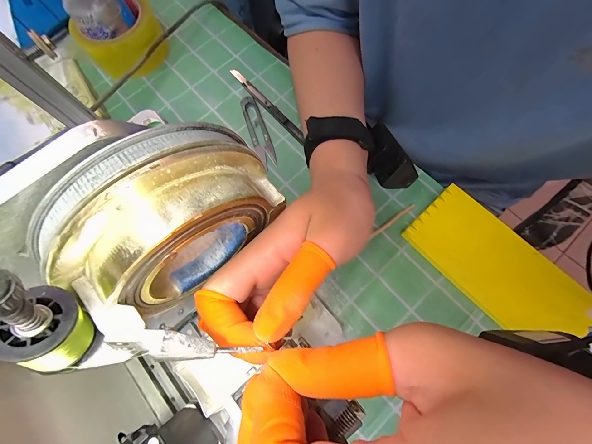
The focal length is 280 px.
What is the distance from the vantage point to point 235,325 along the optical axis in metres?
0.145

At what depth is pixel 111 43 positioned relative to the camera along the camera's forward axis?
33.9cm

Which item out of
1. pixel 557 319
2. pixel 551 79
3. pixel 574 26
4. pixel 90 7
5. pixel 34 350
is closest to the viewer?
pixel 34 350

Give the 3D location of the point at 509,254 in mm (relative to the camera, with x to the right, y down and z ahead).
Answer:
(216, 33, 282)

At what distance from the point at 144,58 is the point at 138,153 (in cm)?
32.3

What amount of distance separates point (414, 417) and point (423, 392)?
0.042 ft

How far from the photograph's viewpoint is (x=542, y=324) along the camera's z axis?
263 millimetres

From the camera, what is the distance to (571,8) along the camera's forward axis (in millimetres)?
169

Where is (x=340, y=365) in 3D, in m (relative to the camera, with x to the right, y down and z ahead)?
(0.017, 0.057, 0.110)

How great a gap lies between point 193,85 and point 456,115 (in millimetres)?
319

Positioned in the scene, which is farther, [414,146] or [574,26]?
[414,146]

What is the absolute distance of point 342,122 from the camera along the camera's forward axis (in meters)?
0.234

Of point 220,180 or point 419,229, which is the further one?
point 419,229

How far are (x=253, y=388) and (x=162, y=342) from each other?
45mm

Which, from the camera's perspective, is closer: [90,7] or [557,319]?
[557,319]

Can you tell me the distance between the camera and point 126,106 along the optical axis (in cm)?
38.0

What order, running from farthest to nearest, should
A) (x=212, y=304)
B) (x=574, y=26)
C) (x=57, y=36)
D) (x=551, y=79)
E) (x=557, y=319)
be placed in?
(x=57, y=36)
(x=557, y=319)
(x=551, y=79)
(x=574, y=26)
(x=212, y=304)

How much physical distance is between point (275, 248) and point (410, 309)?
190 mm

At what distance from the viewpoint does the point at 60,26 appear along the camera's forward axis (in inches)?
15.45

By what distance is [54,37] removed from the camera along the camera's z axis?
399 mm

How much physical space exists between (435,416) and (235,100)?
0.374 meters

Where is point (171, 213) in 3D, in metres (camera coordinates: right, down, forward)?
(-0.051, -0.004, 0.114)

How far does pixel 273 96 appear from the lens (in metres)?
0.359
